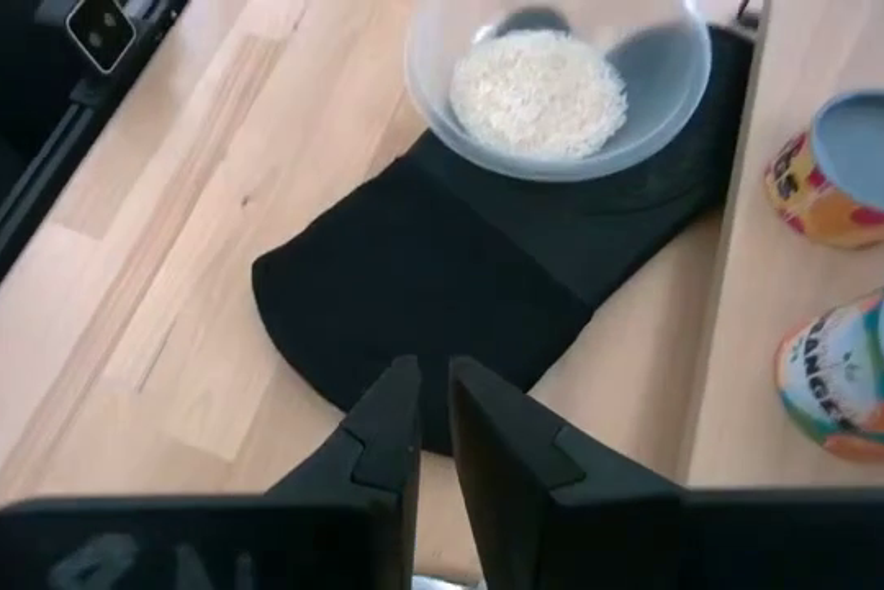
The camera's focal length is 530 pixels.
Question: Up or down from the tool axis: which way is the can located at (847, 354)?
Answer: down

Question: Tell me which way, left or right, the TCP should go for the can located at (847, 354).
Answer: right

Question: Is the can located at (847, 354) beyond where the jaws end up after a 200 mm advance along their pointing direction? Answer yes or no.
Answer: no

